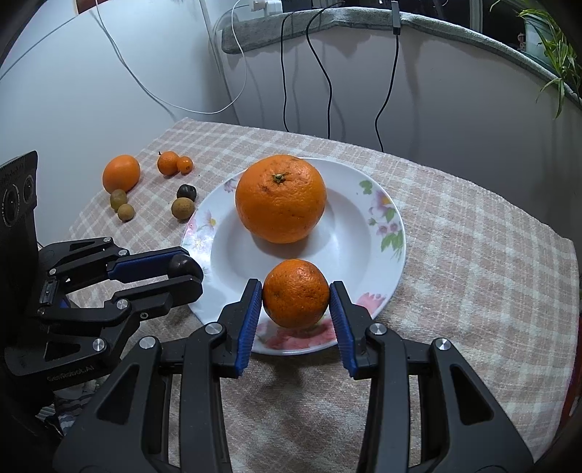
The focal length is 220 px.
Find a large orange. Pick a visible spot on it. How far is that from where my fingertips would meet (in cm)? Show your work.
Where the fingertips would meet: at (295, 292), depth ≈ 12.9 cm
Large orange: at (280, 198), depth ≈ 15.2 cm
Ahead = object depth - fingertip depth = 15.2 - 12.9 = 2.3 cm
Right of the fingertips ≈ -1.0 cm
Down from the fingertips ≈ -5.8 cm
Total distance = √(ahead² + right² + down²) = √(2.3² + (-1.0)² + (-5.8)²) = 6.3 cm
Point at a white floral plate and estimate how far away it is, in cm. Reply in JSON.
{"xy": [364, 233], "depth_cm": 17.2}
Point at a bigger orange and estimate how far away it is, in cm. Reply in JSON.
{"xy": [121, 173], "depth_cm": 27.4}
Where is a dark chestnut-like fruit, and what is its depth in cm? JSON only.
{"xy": [182, 265], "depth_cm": 12.0}
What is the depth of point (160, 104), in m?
0.390
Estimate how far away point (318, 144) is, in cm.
28.4
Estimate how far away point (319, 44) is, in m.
0.318
